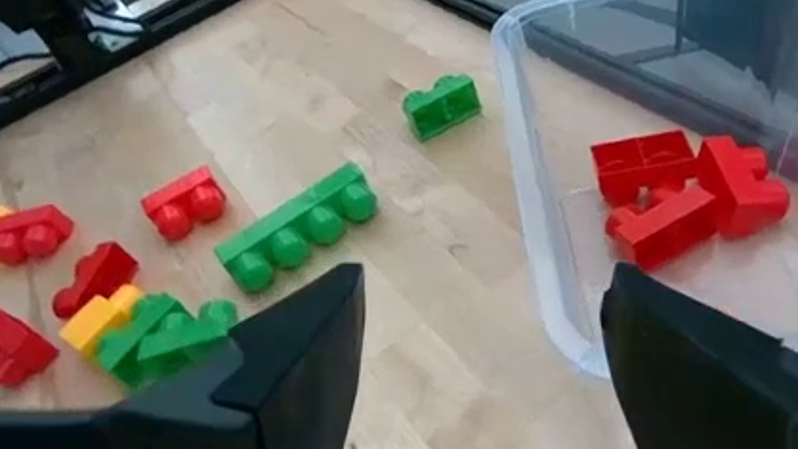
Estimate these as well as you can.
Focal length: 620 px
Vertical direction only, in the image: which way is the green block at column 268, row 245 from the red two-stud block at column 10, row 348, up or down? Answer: up
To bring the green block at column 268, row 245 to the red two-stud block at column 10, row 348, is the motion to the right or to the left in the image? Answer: left
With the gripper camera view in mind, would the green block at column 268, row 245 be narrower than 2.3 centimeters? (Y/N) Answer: N
